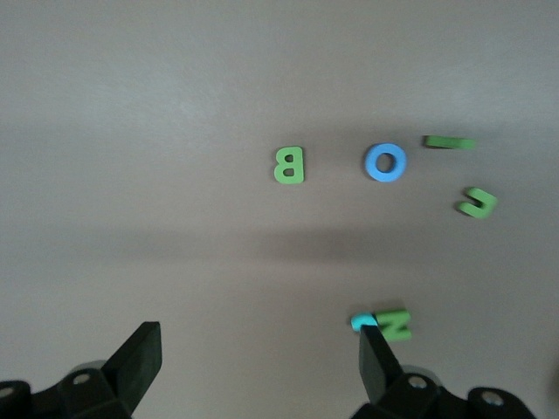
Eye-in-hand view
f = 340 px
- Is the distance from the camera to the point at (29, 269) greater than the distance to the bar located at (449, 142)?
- yep
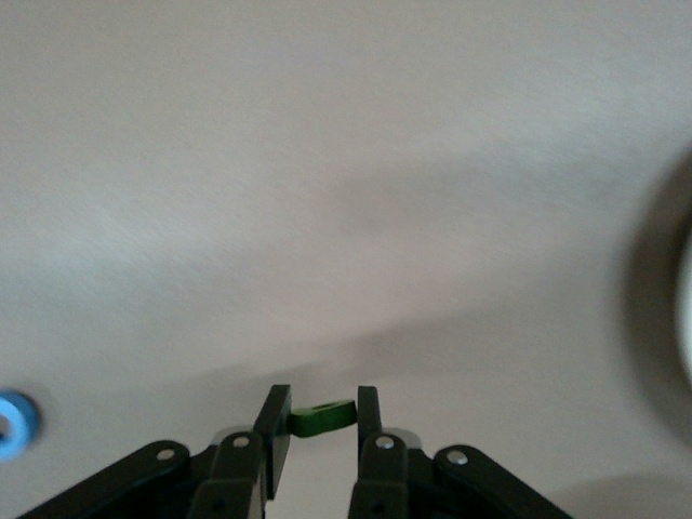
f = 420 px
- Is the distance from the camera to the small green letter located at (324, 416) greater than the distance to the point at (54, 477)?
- nope
